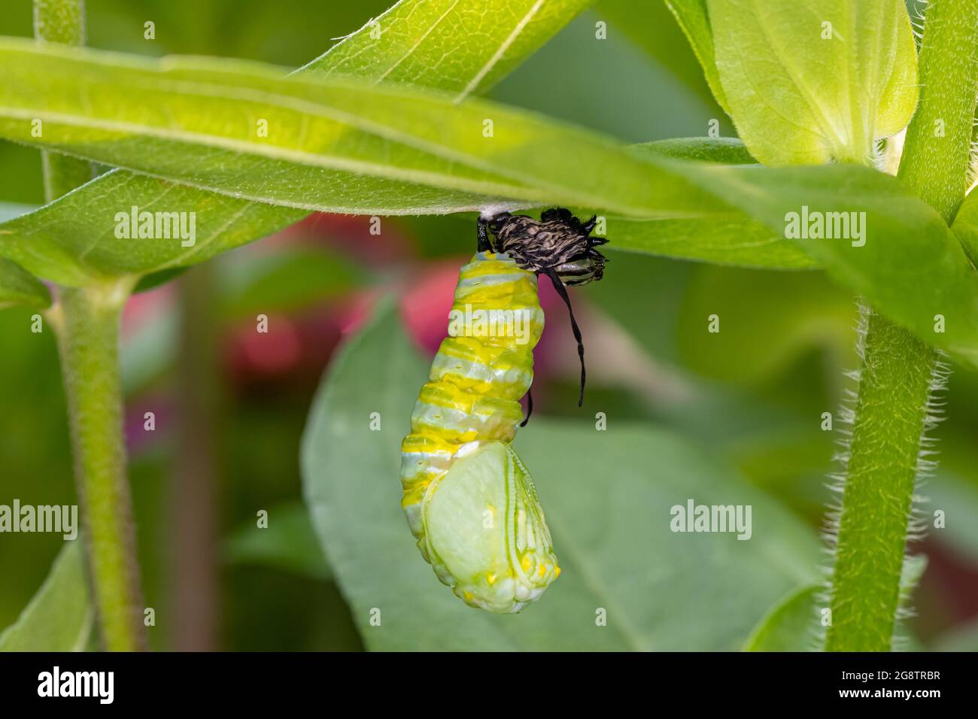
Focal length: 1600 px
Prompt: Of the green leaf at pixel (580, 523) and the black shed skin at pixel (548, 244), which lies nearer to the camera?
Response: The black shed skin

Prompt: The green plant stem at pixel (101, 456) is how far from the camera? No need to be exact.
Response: ~147 millimetres

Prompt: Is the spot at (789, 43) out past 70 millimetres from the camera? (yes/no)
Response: Yes

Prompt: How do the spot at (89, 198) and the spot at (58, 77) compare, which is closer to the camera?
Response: The spot at (58, 77)

